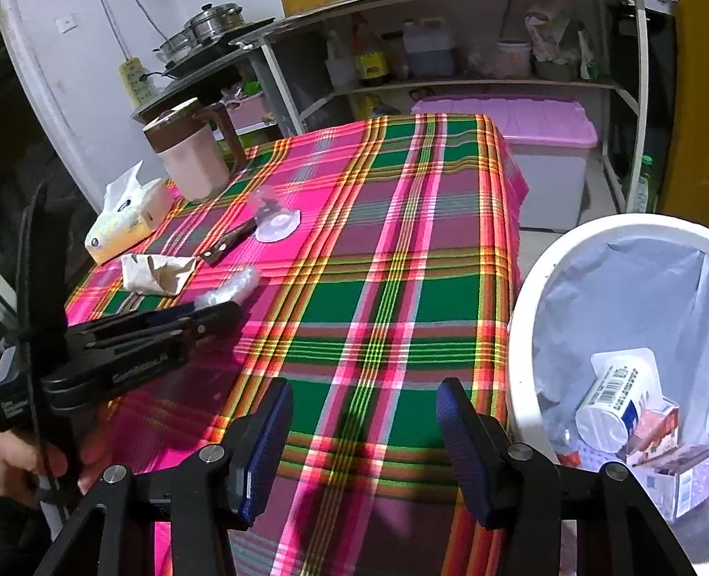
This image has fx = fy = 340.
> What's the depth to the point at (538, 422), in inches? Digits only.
5
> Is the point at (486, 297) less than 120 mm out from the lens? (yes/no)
no
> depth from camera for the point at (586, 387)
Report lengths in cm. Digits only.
23
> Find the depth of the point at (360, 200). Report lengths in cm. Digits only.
31
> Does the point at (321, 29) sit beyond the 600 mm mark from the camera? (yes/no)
yes
